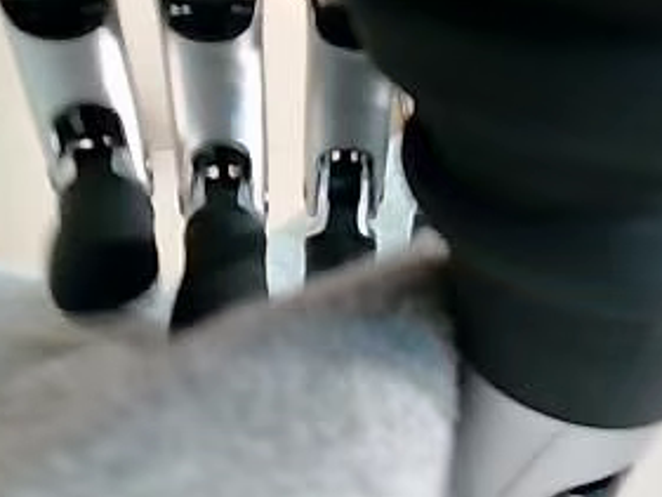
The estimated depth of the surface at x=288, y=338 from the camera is 8.8 cm.
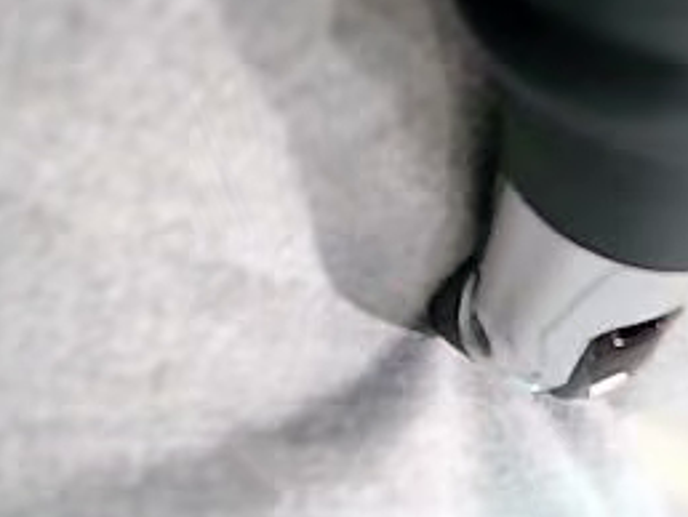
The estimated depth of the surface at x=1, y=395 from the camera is 8.6 cm.
